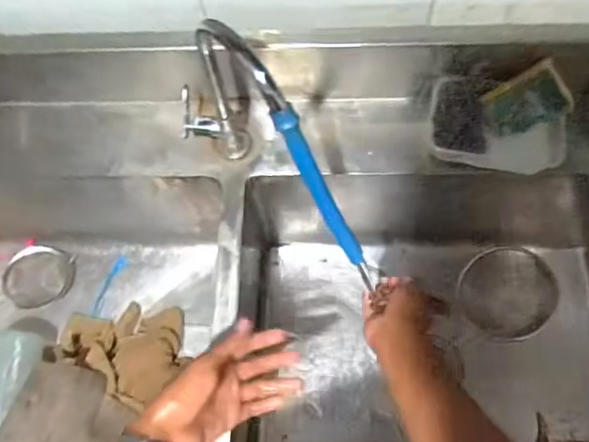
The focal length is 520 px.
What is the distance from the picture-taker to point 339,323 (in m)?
0.942

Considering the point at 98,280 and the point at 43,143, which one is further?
the point at 43,143

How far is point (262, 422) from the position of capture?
836mm

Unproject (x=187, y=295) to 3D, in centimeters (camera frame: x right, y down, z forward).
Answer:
(-20.2, 14.1, 98.4)

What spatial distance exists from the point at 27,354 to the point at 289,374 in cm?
42.7

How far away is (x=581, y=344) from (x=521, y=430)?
0.173m

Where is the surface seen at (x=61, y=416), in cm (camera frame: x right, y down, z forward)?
(-34.7, 29.1, 77.6)

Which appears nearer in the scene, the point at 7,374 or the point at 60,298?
the point at 7,374

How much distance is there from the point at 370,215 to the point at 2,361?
0.639 metres

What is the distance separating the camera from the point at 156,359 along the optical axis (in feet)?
2.935

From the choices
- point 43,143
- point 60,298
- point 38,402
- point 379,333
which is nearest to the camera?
point 379,333

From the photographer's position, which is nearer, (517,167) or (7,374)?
(517,167)

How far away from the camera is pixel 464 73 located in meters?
0.670

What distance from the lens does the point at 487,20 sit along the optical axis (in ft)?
2.237

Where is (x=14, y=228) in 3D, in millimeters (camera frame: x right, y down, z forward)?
(-639, 18, 1190)

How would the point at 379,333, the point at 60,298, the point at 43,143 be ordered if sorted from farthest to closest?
the point at 43,143, the point at 60,298, the point at 379,333

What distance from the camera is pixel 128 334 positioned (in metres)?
0.933

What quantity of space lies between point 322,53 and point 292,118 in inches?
11.07

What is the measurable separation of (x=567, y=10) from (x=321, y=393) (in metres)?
0.666

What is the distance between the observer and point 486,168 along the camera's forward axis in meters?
0.697

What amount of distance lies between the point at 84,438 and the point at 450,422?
0.569 metres

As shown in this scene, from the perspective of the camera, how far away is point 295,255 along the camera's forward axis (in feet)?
3.173

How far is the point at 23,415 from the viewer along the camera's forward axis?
0.797 meters
